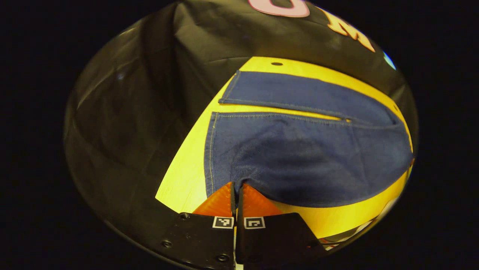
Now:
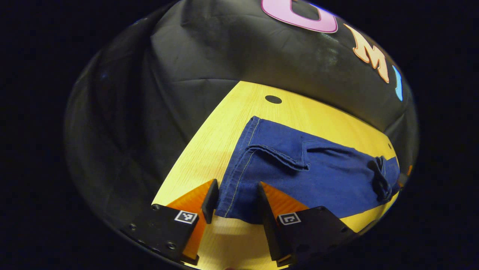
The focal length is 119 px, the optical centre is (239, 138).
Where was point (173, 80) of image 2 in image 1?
[202, 62]
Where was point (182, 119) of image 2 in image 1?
[212, 90]
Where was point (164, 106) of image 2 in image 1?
[197, 81]
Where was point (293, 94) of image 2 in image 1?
[293, 62]
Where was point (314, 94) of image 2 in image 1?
[309, 60]
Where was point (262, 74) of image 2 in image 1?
[267, 50]
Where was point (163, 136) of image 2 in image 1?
[199, 104]
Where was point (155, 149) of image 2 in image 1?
[193, 113]
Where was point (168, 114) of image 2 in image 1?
[201, 87]
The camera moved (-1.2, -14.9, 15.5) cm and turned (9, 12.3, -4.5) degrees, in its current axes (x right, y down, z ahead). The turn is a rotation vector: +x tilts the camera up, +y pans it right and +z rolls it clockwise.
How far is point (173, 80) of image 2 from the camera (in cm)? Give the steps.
Match in image 1: (202, 62)
Lens distortion: too large to triangulate
Depth ≈ 40.0 cm
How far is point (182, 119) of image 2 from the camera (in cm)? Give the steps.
Match in image 1: (212, 90)
Lens distortion: too large to triangulate
Depth ≈ 53.8 cm
